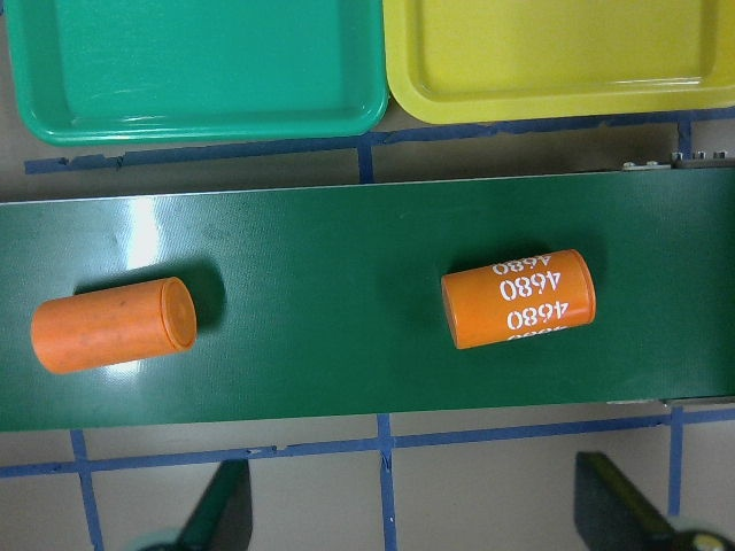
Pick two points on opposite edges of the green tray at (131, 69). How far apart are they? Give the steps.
True size ~ 24.9 cm
Edge pixels: (14, 72), (384, 72)
Size in pixels = 384 - 14 = 370 px
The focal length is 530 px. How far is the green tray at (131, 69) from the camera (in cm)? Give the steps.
Distance from the camera = focal length * true size / size in pixels = 530 * 24.9 / 370 = 35.7 cm
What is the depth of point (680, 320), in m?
0.343
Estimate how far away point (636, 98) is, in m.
0.358
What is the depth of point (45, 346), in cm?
31.1
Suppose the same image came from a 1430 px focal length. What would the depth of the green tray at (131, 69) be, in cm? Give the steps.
Distance from the camera = focal length * true size / size in pixels = 1430 * 24.9 / 370 = 96.2 cm
